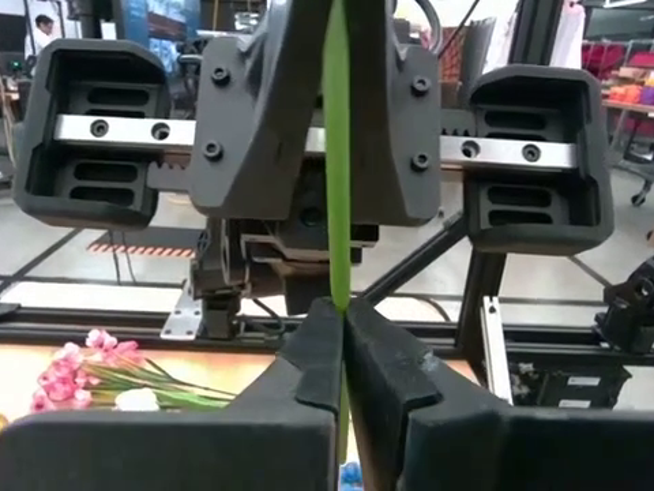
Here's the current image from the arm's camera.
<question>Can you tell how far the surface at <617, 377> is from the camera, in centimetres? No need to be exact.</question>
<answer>67 centimetres</answer>
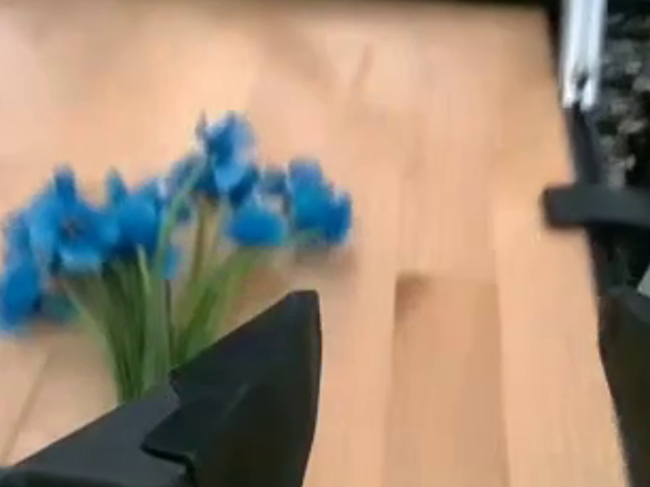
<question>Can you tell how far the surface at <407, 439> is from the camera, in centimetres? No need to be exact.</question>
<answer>27 centimetres</answer>
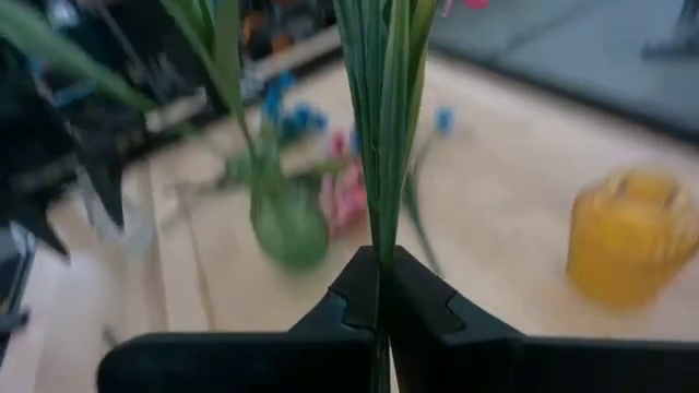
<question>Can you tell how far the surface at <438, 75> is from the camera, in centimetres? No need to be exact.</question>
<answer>60 centimetres</answer>
